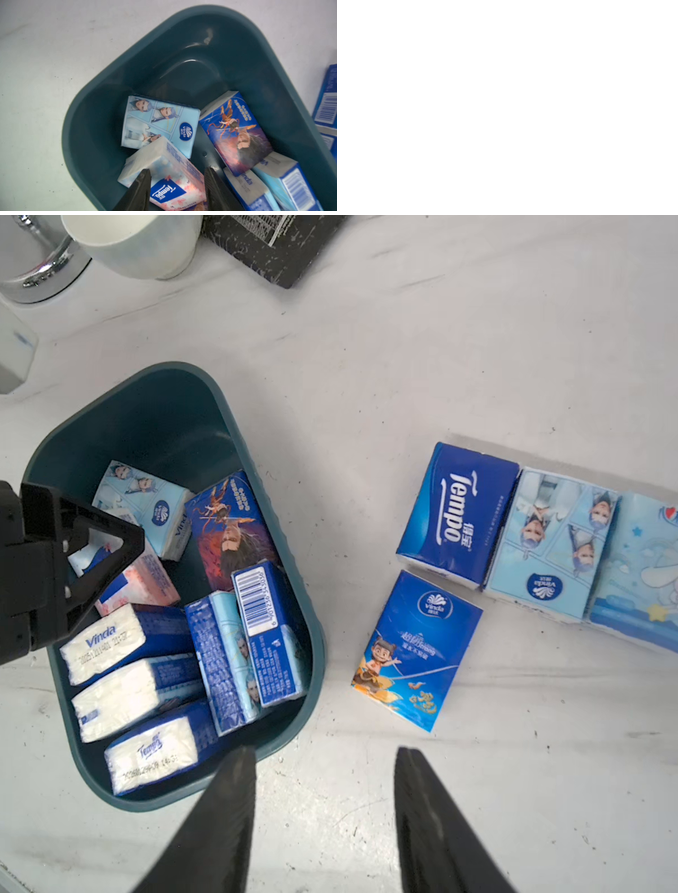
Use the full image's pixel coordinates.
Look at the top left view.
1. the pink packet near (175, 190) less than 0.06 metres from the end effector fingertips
yes
